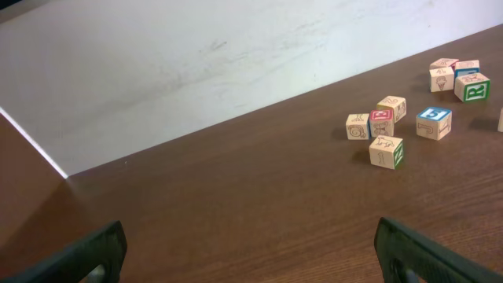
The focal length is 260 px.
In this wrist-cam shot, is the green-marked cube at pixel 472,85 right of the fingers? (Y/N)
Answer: Y
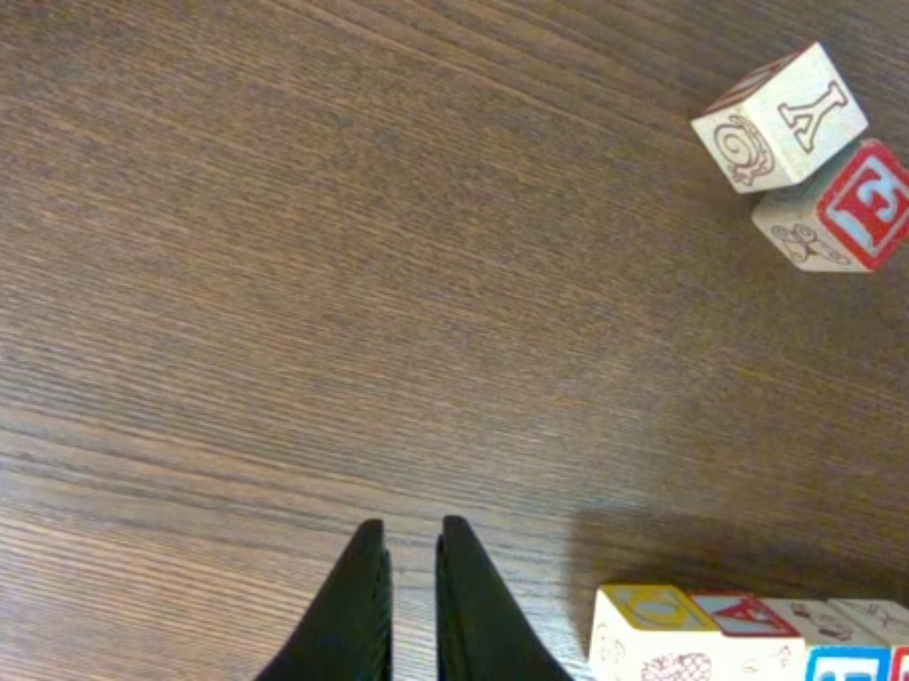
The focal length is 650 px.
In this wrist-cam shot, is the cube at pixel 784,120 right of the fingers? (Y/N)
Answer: Y
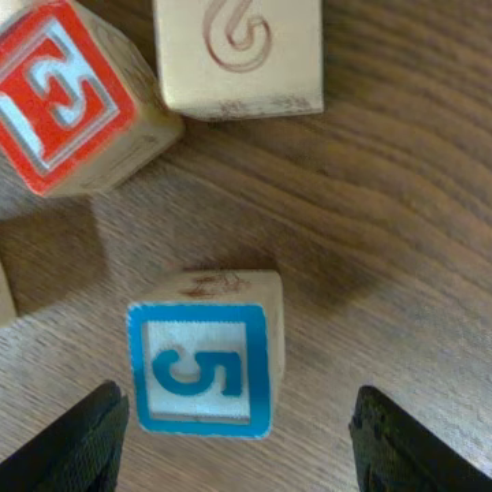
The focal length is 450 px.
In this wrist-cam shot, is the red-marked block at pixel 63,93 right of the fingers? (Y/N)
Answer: N
